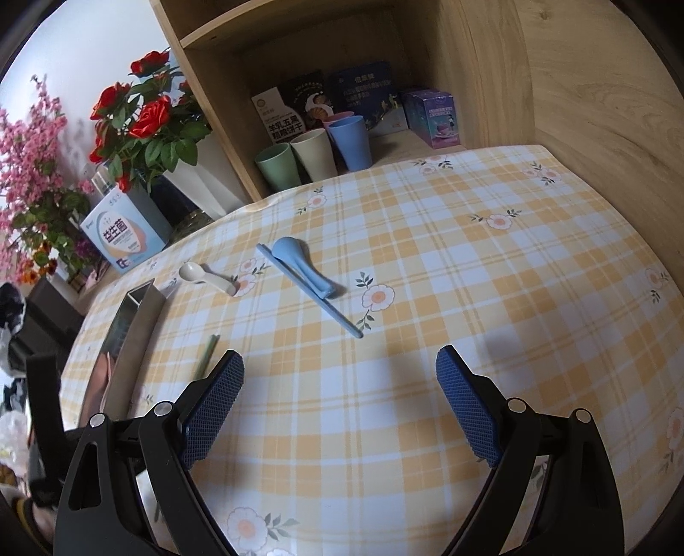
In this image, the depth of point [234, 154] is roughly thirty-eight centimetres.
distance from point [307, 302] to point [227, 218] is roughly thirty-two centimetres
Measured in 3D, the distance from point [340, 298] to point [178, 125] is thirty-nine centimetres.
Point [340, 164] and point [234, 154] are twenty-two centimetres apart.
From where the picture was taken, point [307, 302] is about twenty-six centimetres away.
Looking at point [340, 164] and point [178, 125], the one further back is point [340, 164].
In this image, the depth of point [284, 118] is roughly fifty-one centimetres.
